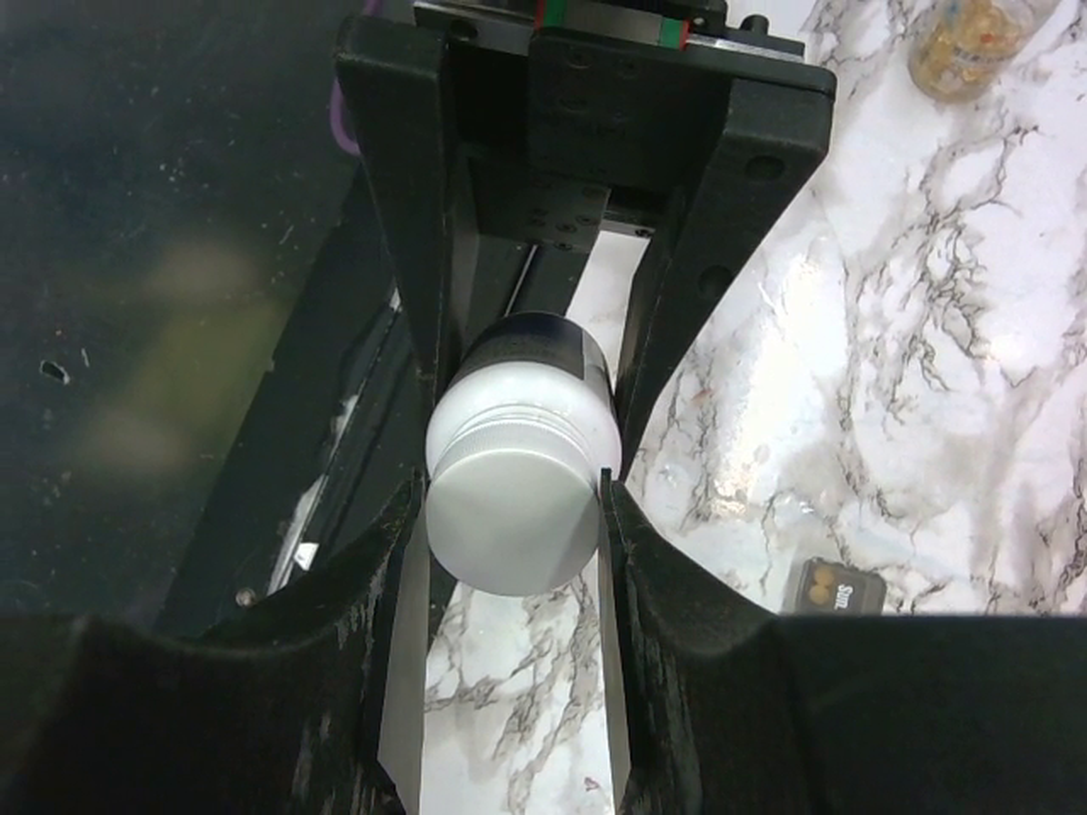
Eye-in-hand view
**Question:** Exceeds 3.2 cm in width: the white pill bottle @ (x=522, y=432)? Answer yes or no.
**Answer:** Yes

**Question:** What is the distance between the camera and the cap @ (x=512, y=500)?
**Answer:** 14 cm

